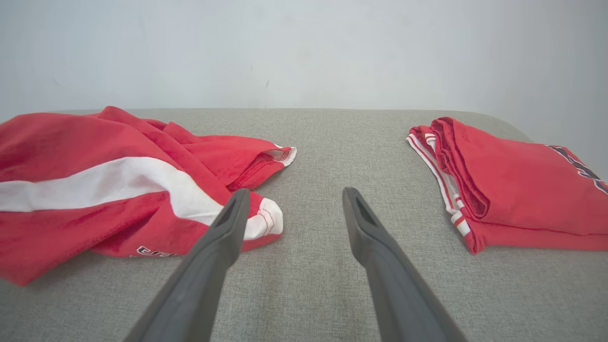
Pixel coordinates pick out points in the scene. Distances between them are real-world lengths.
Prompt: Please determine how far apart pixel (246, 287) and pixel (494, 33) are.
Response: 65.6 centimeters

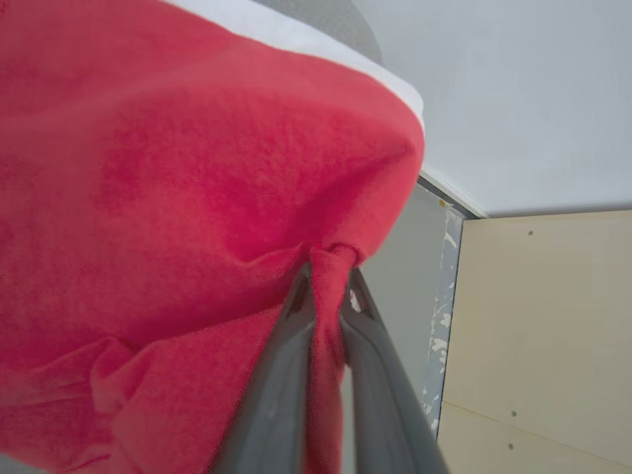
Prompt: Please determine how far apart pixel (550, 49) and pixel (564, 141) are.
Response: 21.0 centimeters

